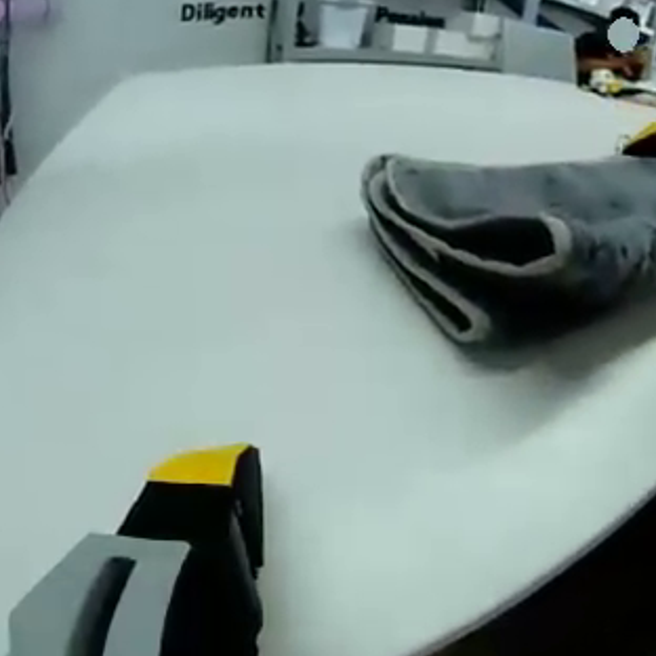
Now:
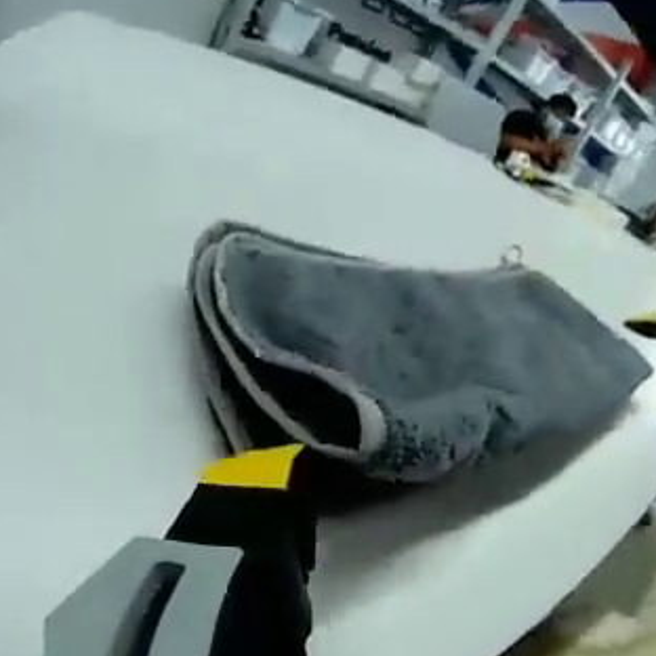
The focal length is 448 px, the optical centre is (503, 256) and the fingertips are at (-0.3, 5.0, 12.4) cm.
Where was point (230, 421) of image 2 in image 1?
[438, 284]
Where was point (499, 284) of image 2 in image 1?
[620, 164]
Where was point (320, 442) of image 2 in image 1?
[518, 266]
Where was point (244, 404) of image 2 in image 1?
[446, 267]
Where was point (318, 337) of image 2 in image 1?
[489, 217]
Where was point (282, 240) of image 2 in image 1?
[430, 162]
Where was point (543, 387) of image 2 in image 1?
out of view
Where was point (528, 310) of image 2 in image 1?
[650, 177]
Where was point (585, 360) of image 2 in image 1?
out of view
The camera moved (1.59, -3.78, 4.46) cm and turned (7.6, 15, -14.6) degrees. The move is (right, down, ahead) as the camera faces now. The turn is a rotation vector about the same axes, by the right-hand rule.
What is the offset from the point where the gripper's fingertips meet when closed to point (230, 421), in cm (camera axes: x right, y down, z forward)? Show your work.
In image 1: (438, 284)
Lens distortion: too large to triangulate
Estimated depth ≈ 13.4 cm
Right of the camera ≈ -10.1 cm
Down from the camera ≈ 6.1 cm
Offset = (right, down, depth) − fingertips = (-10.1, 6.1, 13.4) − (-0.3, 5.0, 12.4) = (-9.8, 1.1, 1.0) cm
Is that point where the fingertips would close? no
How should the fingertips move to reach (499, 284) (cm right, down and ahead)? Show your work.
In image 1: (620, 164)
Lens distortion: too large to triangulate
Estimated depth ≈ 37.2 cm
Right of the camera = (x − centre x) × depth ÷ focal length = (499 − 503) × 37.2 ÷ 448 = -0.3 cm
Down from the camera = (y − centre y) × depth ÷ focal length = (284 − 256) × 37.2 ÷ 448 = 2.3 cm
Offset = (right, down, depth) − fingertips = (-0.3, 2.3, 37.2) − (-0.3, 5.0, 12.4) = (0.0, -2.7, 24.8) cm
Is that point where the fingertips would close? no
